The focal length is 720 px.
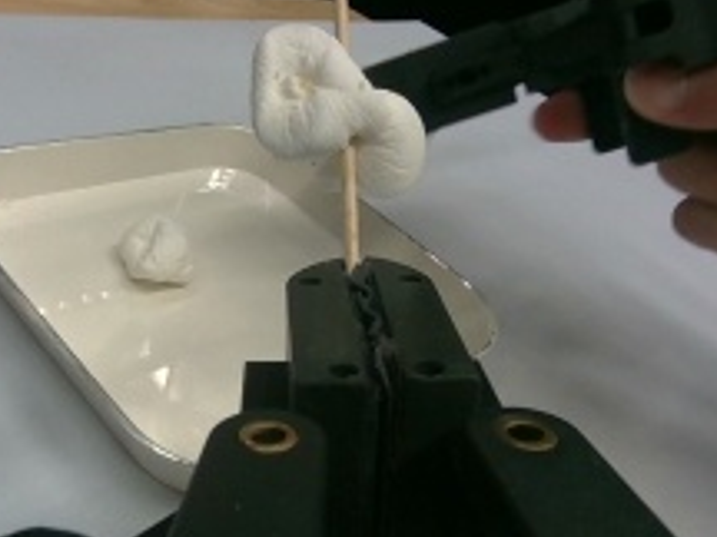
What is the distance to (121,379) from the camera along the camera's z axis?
19.7cm

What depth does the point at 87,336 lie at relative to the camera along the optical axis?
0.675ft

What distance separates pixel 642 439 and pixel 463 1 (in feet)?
2.894

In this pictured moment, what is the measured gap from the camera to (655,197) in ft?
1.600

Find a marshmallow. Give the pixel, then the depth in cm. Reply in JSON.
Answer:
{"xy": [154, 250], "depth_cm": 23.0}

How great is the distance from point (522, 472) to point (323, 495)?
0.019 meters

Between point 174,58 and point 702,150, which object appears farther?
point 174,58

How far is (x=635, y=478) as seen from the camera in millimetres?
252

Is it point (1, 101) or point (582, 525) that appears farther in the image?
point (1, 101)

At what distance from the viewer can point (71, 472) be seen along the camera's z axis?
17.0 centimetres

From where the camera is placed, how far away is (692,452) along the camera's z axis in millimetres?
277

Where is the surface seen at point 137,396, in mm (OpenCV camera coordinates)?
(-62, 36, 195)

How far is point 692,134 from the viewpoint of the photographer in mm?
223

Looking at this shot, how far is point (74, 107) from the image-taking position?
0.315m

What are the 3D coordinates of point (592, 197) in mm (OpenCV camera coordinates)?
(138, -42, 449)

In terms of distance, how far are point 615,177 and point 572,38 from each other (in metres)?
0.318

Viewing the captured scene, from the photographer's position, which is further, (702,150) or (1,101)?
(1,101)

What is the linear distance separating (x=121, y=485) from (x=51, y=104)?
0.659 feet
